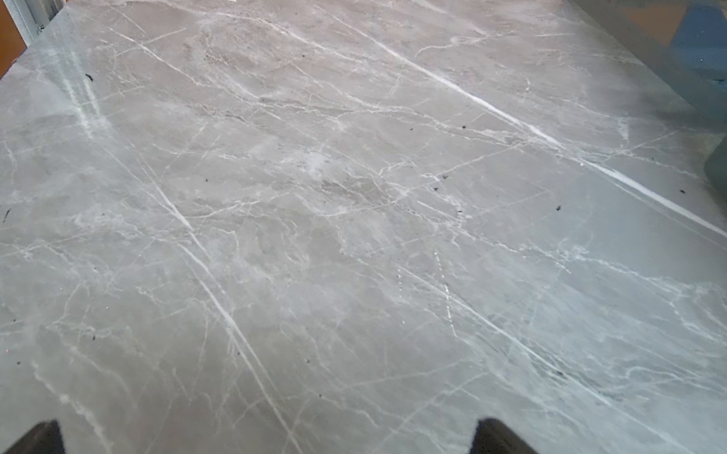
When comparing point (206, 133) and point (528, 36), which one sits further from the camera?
point (528, 36)

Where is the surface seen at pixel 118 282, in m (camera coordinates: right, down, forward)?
(-0.119, 0.026, 0.189)

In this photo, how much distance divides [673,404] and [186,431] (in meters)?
0.182

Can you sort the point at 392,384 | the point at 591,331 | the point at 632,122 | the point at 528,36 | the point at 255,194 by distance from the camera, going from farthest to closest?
the point at 528,36
the point at 632,122
the point at 255,194
the point at 591,331
the point at 392,384

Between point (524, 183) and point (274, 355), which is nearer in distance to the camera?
point (274, 355)

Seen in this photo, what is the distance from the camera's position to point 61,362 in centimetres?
16.3

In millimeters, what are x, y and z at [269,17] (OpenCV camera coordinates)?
(-82, -170, 352)

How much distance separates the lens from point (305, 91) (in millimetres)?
291

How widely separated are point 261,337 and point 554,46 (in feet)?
0.966

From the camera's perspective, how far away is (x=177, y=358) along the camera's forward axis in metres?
0.172

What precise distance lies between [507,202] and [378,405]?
125mm

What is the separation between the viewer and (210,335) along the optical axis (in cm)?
18.0

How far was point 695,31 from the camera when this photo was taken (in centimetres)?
35.0

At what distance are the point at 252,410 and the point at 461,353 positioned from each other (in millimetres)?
88

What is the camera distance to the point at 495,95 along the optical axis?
11.90 inches

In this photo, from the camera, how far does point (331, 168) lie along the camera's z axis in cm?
24.8

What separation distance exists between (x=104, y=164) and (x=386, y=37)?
23.0 centimetres

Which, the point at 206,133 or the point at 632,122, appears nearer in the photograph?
the point at 206,133

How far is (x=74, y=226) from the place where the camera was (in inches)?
8.03

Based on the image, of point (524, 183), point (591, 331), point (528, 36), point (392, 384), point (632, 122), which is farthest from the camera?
point (528, 36)

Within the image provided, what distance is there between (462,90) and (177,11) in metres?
0.255

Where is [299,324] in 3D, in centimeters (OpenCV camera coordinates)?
(-3.0, 4.0, 18.9)

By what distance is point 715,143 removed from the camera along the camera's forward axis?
287 mm
